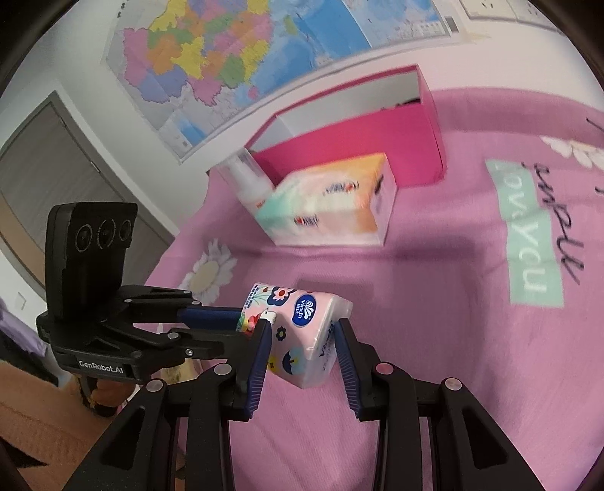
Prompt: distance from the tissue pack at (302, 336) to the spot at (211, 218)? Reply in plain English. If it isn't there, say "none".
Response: About 44.4 centimetres, straight-line.

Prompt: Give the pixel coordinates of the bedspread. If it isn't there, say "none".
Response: (434, 340)

